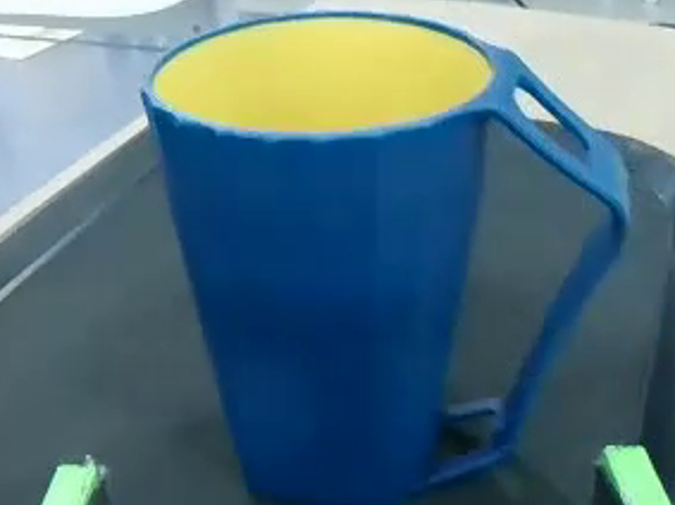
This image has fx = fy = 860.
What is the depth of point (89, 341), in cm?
29.3
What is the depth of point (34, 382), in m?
0.275
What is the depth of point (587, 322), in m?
0.295
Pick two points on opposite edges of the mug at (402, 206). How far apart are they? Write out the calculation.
Actual span ≈ 12.9 cm
Opposite edges: (351, 13), (473, 474)
Span in pixels = sqrt((473 - 351)^2 + (474 - 13)^2) = 477 px
